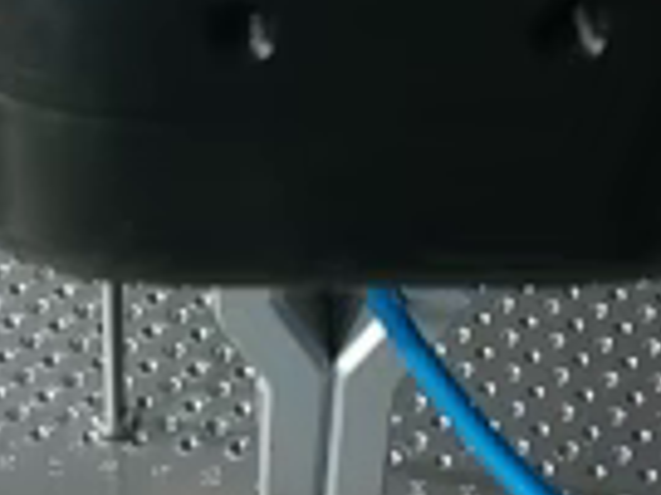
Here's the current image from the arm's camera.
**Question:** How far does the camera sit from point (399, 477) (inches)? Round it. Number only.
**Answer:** 23

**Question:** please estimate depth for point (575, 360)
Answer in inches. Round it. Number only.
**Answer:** 25

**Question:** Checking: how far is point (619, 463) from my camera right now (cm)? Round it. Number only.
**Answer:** 59

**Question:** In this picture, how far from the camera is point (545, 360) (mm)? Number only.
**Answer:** 632

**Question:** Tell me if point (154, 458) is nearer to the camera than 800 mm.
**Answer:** yes

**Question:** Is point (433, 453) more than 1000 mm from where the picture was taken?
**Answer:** no

